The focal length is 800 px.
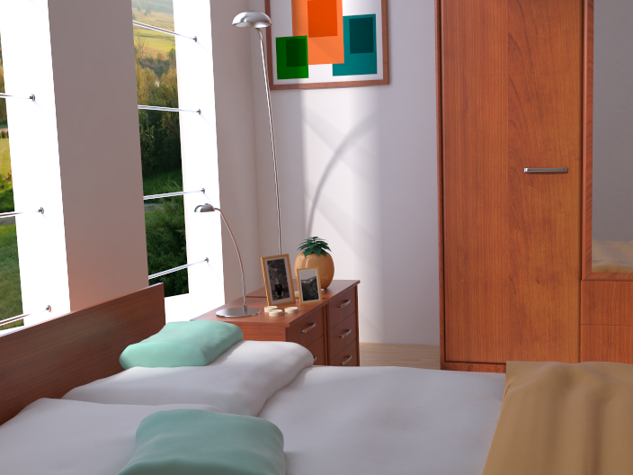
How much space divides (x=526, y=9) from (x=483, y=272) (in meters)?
1.14

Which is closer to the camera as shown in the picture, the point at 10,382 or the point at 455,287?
the point at 10,382

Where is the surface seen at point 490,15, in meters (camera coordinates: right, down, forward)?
(0.74, -0.94, 3.37)

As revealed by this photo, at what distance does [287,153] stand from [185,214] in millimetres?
652

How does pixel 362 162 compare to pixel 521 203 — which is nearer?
pixel 521 203

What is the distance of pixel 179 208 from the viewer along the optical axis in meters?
6.01

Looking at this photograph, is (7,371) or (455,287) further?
(455,287)

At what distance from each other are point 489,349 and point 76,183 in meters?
1.88

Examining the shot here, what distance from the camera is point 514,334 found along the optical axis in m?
3.48

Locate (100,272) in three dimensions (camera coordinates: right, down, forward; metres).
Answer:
(-0.78, 0.13, 2.94)

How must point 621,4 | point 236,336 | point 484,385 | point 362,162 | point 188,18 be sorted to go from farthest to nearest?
point 362,162
point 188,18
point 621,4
point 236,336
point 484,385

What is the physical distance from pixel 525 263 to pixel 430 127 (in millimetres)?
914

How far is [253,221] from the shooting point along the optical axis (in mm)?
4248

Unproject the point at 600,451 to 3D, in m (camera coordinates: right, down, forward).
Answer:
(0.63, 0.47, 1.73)

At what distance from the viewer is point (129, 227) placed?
3.12 metres

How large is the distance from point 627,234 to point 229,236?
1.87 metres

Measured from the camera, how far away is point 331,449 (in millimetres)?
1845

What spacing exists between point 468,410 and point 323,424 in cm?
38

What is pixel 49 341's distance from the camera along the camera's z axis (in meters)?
2.27

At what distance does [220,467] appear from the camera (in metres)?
1.49

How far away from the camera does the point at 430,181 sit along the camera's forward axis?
157 inches

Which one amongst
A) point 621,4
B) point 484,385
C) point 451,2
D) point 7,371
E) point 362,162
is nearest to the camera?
point 7,371

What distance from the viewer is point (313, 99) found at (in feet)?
13.6
